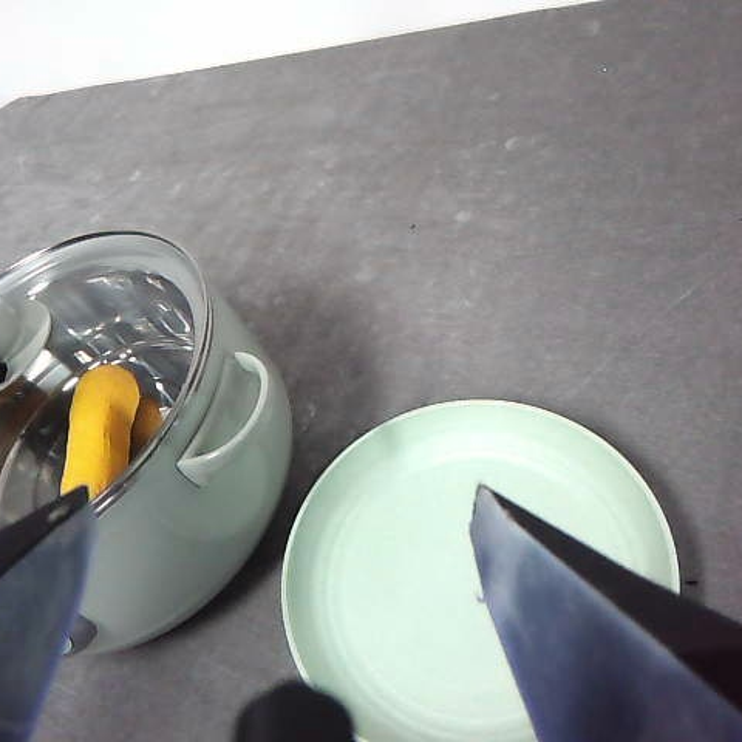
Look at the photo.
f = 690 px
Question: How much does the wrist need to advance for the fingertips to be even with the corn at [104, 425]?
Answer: 28.7 centimetres

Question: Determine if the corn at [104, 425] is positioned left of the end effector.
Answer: Yes

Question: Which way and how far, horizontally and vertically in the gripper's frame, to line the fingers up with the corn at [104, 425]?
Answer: 11.4 centimetres to the left, then 12.3 centimetres down

